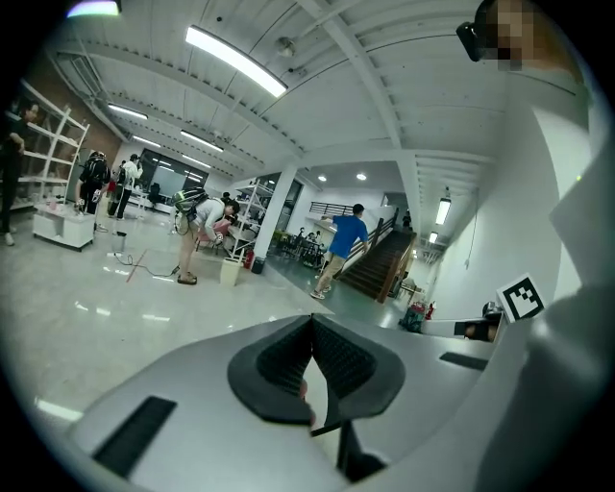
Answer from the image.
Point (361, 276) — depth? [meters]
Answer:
I'd say 3.942 m.
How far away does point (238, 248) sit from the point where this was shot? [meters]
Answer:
Close to 3.086 m.
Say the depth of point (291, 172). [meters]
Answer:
Depth: 3.190 m.
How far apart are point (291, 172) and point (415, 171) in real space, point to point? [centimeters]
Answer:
254.7 cm
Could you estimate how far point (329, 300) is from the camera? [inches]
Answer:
Depth: 88.8 in.
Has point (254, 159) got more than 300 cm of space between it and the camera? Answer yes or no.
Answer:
Yes
